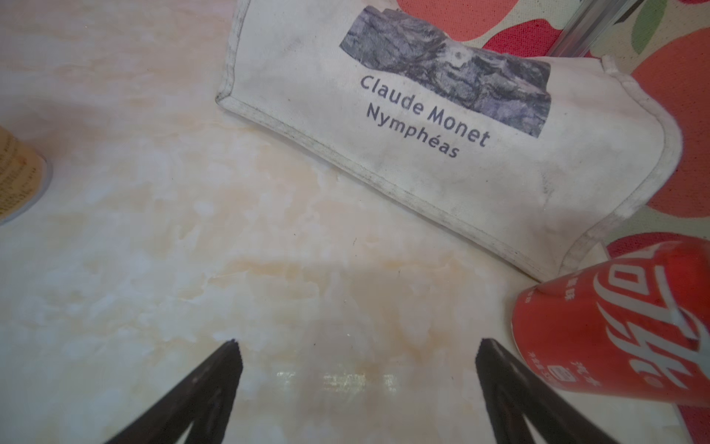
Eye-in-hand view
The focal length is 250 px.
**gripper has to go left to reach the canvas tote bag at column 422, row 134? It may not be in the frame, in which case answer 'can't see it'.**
no

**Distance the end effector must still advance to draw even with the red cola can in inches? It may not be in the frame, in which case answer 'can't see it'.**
0.9

